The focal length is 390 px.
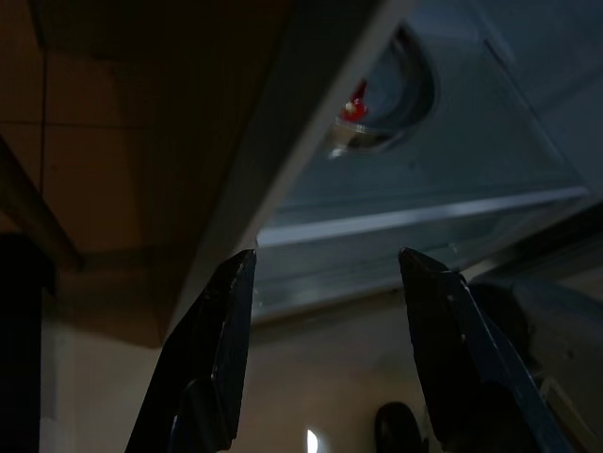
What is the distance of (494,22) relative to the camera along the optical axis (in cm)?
55.9

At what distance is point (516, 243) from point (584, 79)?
0.251 m

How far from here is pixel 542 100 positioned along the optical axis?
0.532 meters

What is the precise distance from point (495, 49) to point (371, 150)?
1.345 feet

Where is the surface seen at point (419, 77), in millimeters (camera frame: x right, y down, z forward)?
(105, -135, 349)

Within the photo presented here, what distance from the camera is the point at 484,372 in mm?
67

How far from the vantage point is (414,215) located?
368mm

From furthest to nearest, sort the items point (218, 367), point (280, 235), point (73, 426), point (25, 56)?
point (25, 56) > point (73, 426) > point (280, 235) > point (218, 367)

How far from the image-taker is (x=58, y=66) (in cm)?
80.7

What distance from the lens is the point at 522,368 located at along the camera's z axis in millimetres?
68

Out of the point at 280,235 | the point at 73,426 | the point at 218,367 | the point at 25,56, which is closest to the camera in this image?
the point at 218,367

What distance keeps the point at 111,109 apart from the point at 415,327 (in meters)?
0.878

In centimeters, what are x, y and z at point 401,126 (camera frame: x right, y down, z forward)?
(7.7, -7.9, 30.6)

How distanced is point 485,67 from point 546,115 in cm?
12.0

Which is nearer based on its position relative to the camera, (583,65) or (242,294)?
(242,294)

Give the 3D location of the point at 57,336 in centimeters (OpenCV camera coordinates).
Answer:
(-33.0, 14.7, 50.7)

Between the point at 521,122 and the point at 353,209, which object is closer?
the point at 353,209

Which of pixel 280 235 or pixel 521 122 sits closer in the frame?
pixel 280 235

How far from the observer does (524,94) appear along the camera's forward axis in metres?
0.549

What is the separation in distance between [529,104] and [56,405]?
74.0 cm

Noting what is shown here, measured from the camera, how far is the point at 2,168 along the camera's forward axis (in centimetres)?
40.9

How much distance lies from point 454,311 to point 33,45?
1022 millimetres

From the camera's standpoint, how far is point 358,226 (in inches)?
13.17
